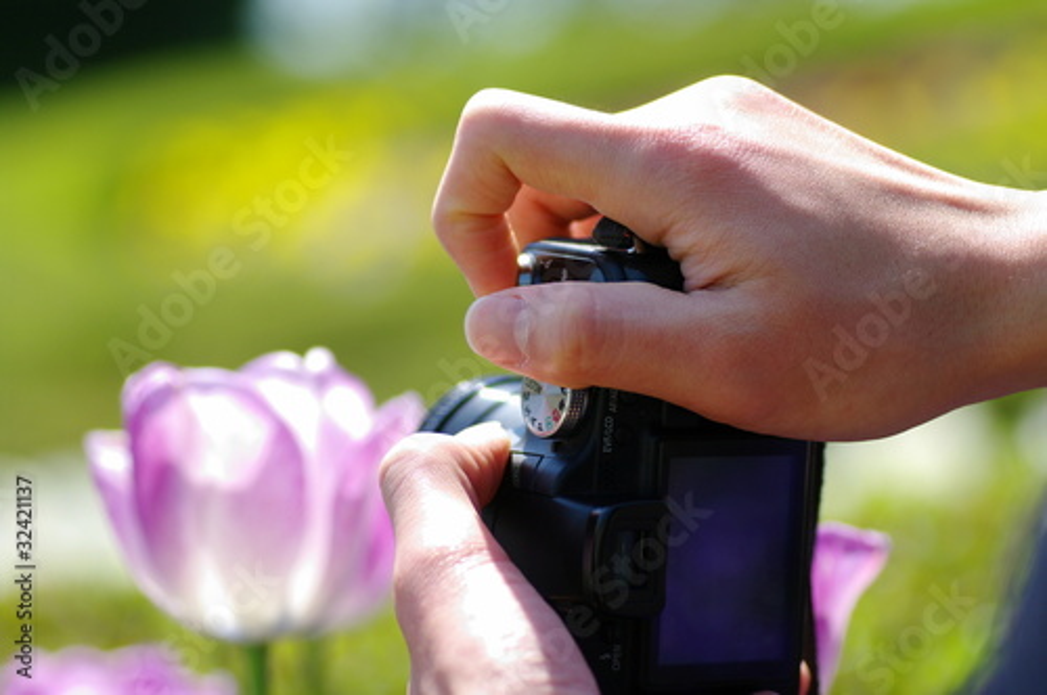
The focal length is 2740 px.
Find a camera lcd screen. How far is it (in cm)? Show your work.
Position in the image: (731, 559)
Endpoints: (715, 664), (746, 457)
Size in pixels = sqrt((746 - 715)^2 + (664 - 457)^2) = 209 px
Real size ≈ 4.7 cm
Distance from the camera = focal length * real size / size in pixels = 2740 * 4.7 / 209 = 61.6 cm
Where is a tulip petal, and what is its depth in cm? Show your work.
Position in the image: (218, 503)
Endpoints: (199, 371), (237, 637)
Size in pixels = sqrt((237 - 199)^2 + (637 - 371)^2) = 269 px
Real size ≈ 6.4 cm
Distance from the camera = focal length * real size / size in pixels = 2740 * 6.4 / 269 = 65.2 cm
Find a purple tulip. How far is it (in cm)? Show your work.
Position in the image: (254, 495)
Endpoints: (86, 440), (392, 541)
Size in pixels = sqrt((392 - 86)^2 + (541 - 440)^2) = 322 px
Real size ≈ 7.7 cm
Distance from the camera = focal length * real size / size in pixels = 2740 * 7.7 / 322 = 65.5 cm
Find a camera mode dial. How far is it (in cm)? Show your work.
Position in the image: (551, 407)
Endpoints: (520, 402), (583, 413)
Size in pixels = sqrt((583 - 520)^2 + (413 - 402)^2) = 64 px
Real size ≈ 1.4 cm
Distance from the camera = focal length * real size / size in pixels = 2740 * 1.4 / 64 = 59.9 cm
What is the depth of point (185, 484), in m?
0.646
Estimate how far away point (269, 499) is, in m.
0.643
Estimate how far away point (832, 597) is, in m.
0.649
